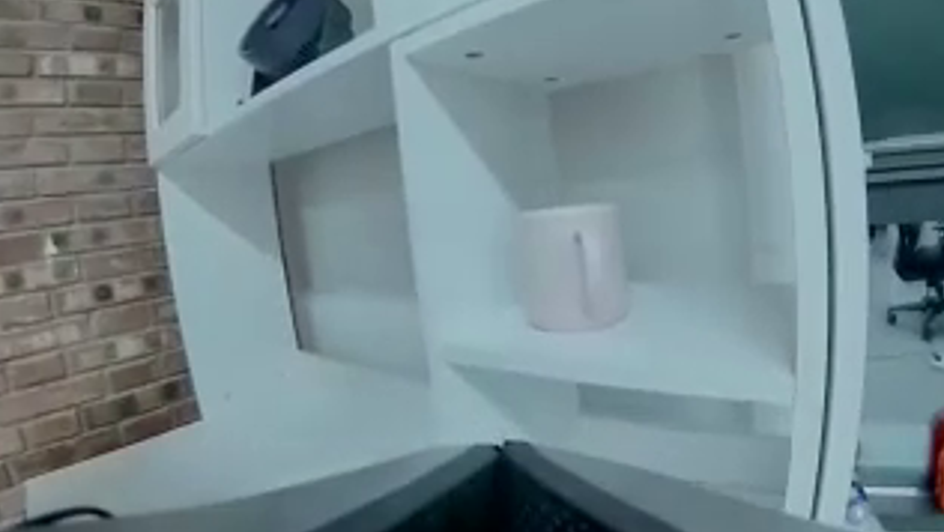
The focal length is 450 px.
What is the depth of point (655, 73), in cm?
54.5
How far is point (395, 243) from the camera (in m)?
0.787
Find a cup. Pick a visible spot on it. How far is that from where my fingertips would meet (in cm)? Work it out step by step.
Where the fingertips would meet: at (479, 442), depth ≈ 10.7 cm
Cup: at (569, 270), depth ≈ 32.9 cm
Forward = object depth - fingertip depth = 32.9 - 10.7 = 22.2 cm
Right of the fingertips ≈ 5.2 cm
Down from the fingertips ≈ -2.3 cm
Total distance = √(forward² + right² + down²) = √(22.2² + 5.2² + (-2.3)²) = 22.9 cm
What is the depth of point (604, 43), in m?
0.365
